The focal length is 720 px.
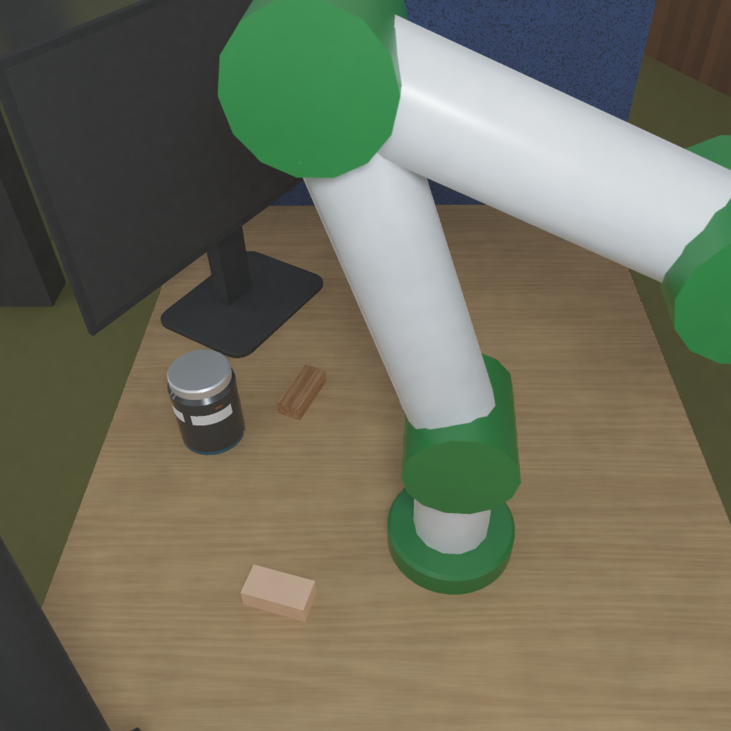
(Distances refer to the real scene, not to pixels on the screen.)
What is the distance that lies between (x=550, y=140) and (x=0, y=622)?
40.9 centimetres

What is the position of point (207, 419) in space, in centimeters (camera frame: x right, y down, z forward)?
(-18.7, 6.4, 85.4)

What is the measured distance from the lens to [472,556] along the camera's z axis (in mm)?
752

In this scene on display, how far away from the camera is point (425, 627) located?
734 mm

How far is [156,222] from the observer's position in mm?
897

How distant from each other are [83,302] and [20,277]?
1.883m

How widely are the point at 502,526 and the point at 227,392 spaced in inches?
13.67

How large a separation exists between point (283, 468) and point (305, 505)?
6.3 cm

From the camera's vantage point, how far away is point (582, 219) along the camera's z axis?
44.6 centimetres

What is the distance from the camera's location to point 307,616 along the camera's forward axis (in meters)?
0.746

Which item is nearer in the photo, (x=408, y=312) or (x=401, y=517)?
(x=408, y=312)

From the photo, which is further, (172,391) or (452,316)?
(172,391)

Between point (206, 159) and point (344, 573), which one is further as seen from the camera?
point (206, 159)

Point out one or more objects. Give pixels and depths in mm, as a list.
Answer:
- monitor (150, 171): 858 mm
- jar (206, 402): 838 mm

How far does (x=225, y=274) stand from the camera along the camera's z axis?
1.068 metres

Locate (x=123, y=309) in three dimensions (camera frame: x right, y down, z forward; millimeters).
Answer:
(-301, -70, 903)

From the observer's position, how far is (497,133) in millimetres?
425

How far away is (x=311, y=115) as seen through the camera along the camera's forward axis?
0.421 metres
